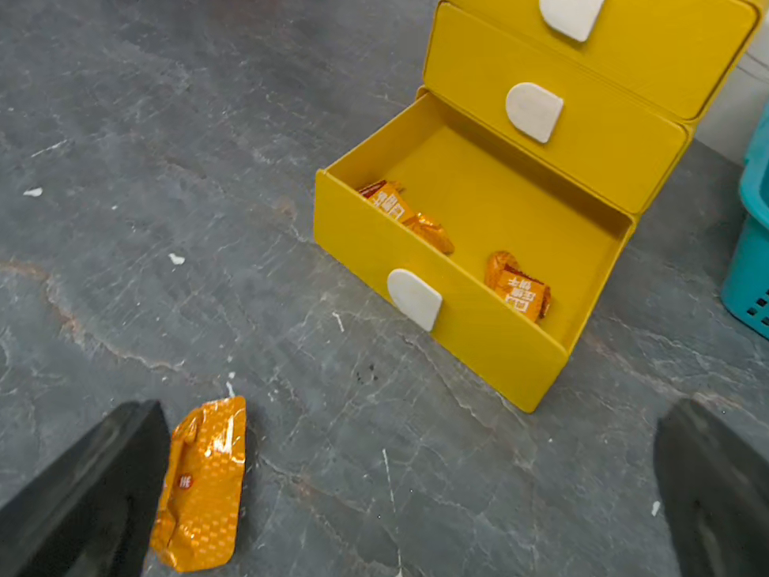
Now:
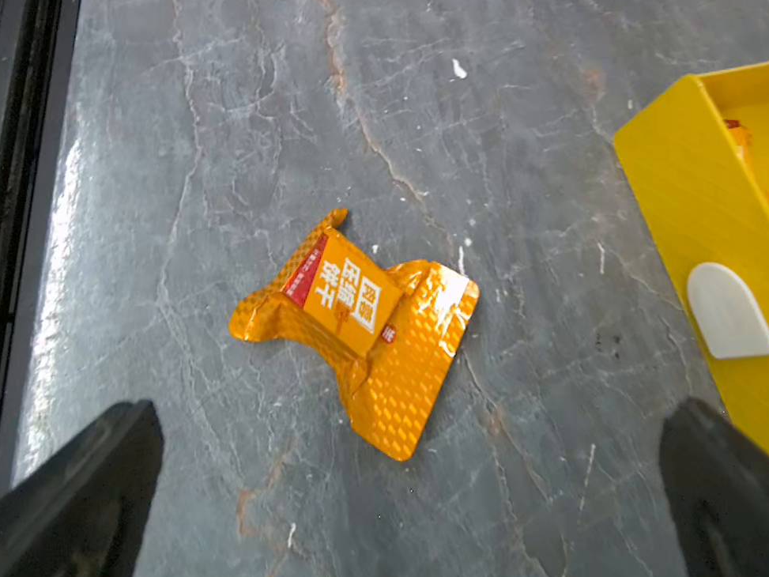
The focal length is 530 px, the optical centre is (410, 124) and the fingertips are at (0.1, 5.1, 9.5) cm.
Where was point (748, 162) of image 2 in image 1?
[400, 202]
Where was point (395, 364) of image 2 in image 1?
[199, 499]
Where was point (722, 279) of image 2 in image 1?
[400, 278]
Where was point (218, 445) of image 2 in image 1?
out of view
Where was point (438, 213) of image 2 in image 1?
[198, 370]
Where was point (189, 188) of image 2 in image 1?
out of view
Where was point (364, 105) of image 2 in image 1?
[103, 330]
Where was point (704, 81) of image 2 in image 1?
[330, 171]
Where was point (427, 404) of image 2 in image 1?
[234, 507]
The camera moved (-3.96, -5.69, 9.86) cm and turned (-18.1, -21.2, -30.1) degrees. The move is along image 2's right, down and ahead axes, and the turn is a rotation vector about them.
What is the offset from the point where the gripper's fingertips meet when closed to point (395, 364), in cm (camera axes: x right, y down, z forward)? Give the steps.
In image 1: (199, 499)
Lens distortion: small
Without the rotation = (199, 499) rotated by (18.1, 21.2, 30.1) degrees = (325, 195)
Parallax in y = 195 - 364 = -169 px
Pixels from centre = 195 - 124 = 71 px
Depth = (focal length * move down - pixels from centre * move ahead) / parallax = (530 * (-5.69) - 71 * 9.86) / (-169) = (-3015.7 - 700.06) / (-169) = -3715.76 / (-169) = 22.0 cm
Right of the camera: about -0.6 cm
Down from the camera: about 9.3 cm
Offset = (right, down, depth) - fingertips = (-0.6, 9.3, 22.0) - (0.1, 5.1, 9.5) = (-0.7, 4.2, 12.5) cm
Between the fingers? no
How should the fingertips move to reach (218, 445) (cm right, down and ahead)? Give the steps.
In image 1: out of view, so can't triangulate
Depth by eye: about 19.7 cm
Right of the camera: about -7.1 cm
Down from the camera: about 11.1 cm
Offset = (right, down, depth) - fingertips = (-7.1, 11.1, 19.7) - (0.1, 5.1, 9.5) = (-7.2, 6.0, 10.2) cm
Between the fingers? no
